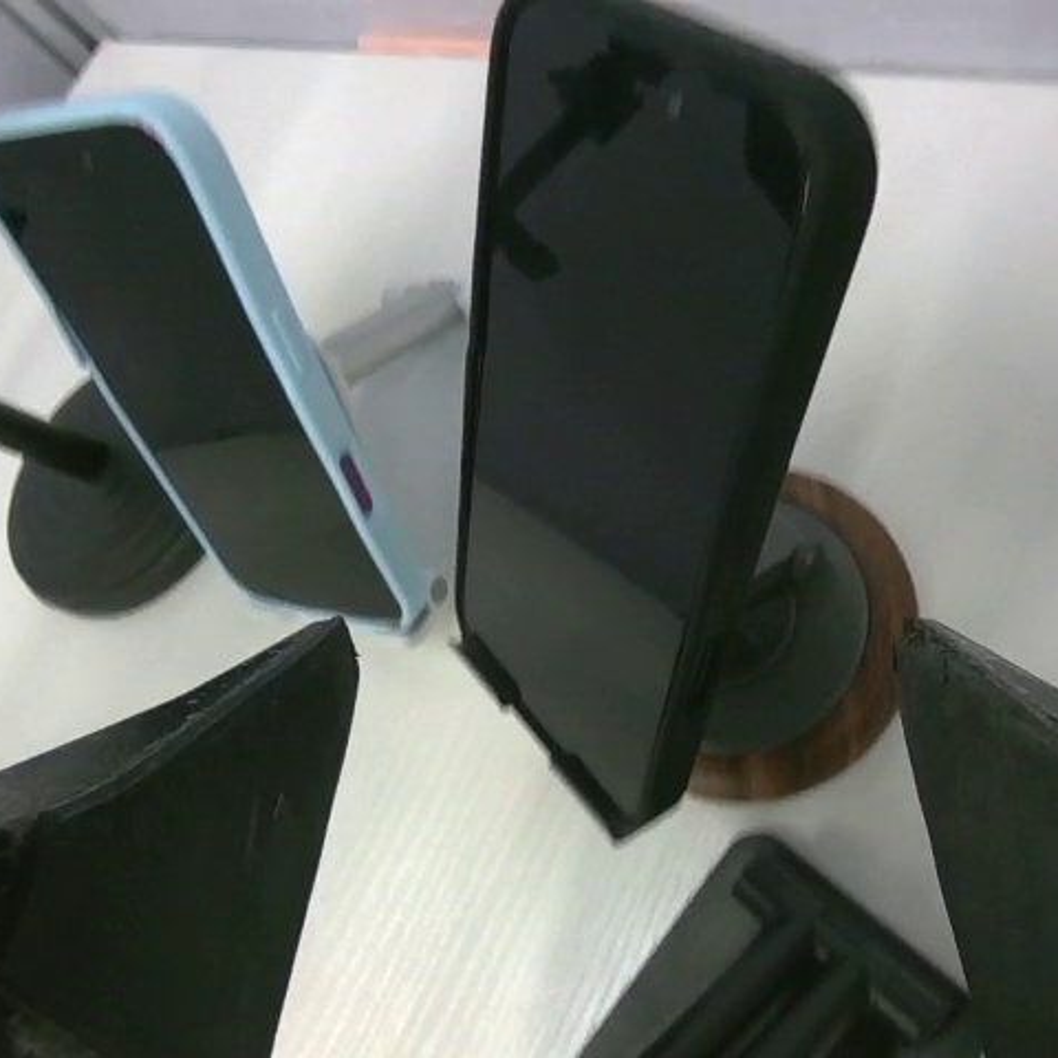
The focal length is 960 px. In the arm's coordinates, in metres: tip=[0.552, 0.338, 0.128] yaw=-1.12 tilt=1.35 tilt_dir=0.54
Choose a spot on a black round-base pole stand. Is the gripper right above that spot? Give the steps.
Black round-base pole stand: at (803, 715)
Going straight down, the gripper lands at: (677, 687)
Gap right in the image: about 0.009 m
Gap up in the image: about 0.012 m (as if seen from straight overhead; perspective puts the point's pixel below the landing spot)
Image right, in the arm's axes = (cos(yaw), sin(yaw)) = (cos(-1.12), sin(-1.12)) = (0.436, -0.900)
Image up, in the arm's axes = (-sin(yaw), cos(yaw)) = (0.900, 0.436)
Move = gap right * image right + gap up * image up = 0.009 * (0.436, -0.900) + 0.012 * (0.900, 0.436) = (0.015, -0.003) m
Target = tip + move = (0.552, 0.338) + (0.015, -0.003) = (0.567, 0.335) m
Distance to move = sqrt(0.015^2 + (-0.003)^2) = 0.015 m
Lined up (within 0.02 m)? 0.015 < 0.02, so yes
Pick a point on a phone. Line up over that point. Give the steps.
Phone: at (679, 159)
Going straight down, the gripper lands at: (677, 687)
Gap right in the image: about 0.023 m
Gap up in the image: about 0.055 m
Image right, in the arm's axes = (cos(yaw), sin(yaw)) = (cos(-1.12), sin(-1.12)) = (0.436, -0.900)
Image up, in the arm's axes = (-sin(yaw), cos(yaw)) = (0.900, 0.436)
Move = gap right * image right + gap up * image up = 0.023 * (0.436, -0.900) + 0.055 * (0.900, 0.436) = (0.060, 0.003) m
Target = tip + move = (0.552, 0.338) + (0.060, 0.003) = (0.612, 0.341) m
Distance to move = sqrt(0.060^2 + 0.003^2) = 0.060 m
Lined up before moving (within 0.02 m)? 0.060 >= 0.02, so no
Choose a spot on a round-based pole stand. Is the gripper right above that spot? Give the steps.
Round-based pole stand: at (102, 541)
Going straight down, the gripper lands at: (677, 687)
Gap right in the image: about -0.247 m
Gap up in the image: about 0.101 m
Image right, in the arm's axes = (cos(yaw), sin(yaw)) = (cos(-1.12), sin(-1.12)) = (0.436, -0.900)
Image up, in the arm's axes = (-sin(yaw), cos(yaw)) = (0.900, 0.436)
Move = gap right * image right + gap up * image up = -0.247 * (0.436, -0.900) + 0.101 * (0.900, 0.436) = (-0.017, 0.266) m
Target = tip + move = (0.552, 0.338) + (-0.017, 0.266) = (0.535, 0.604) m
Distance to move = sqrt((-0.017)^2 + 0.266^2) = 0.267 m
Lined up (within 0.02 m)? 0.267 >= 0.02, so no
